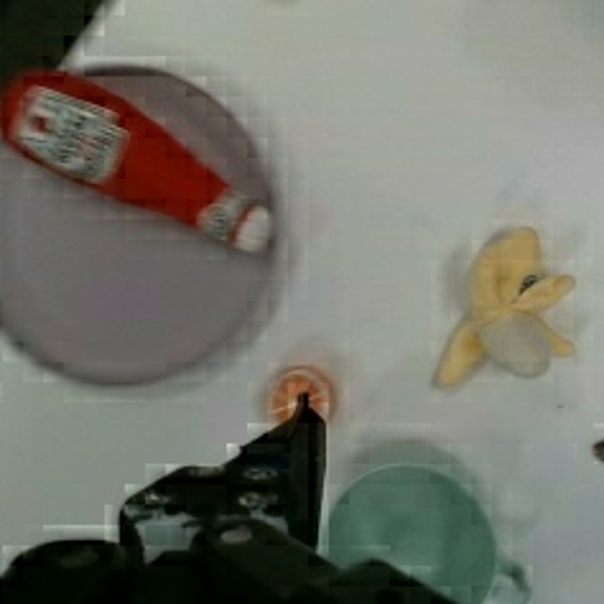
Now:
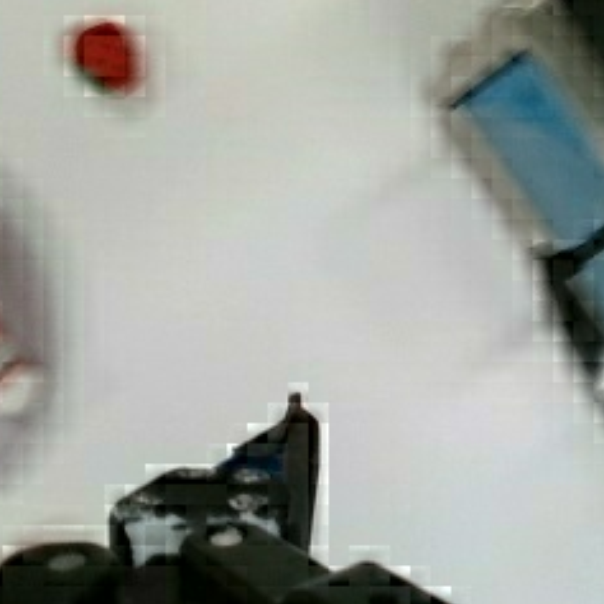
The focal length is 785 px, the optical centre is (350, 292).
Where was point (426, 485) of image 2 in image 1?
out of view
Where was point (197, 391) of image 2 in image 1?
out of view
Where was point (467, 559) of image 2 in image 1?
out of view
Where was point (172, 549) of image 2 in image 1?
on the gripper
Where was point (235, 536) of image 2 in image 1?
on the gripper
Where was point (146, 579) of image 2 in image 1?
on the gripper
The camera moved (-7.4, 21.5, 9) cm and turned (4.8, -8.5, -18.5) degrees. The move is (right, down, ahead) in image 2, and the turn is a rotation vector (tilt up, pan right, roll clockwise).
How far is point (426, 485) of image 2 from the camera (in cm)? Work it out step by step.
Same point in image 1: out of view, so can't triangulate
Estimated depth: about 48.4 cm
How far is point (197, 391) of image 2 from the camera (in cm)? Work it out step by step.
Same point in image 1: out of view, so can't triangulate
Estimated depth: about 48.7 cm
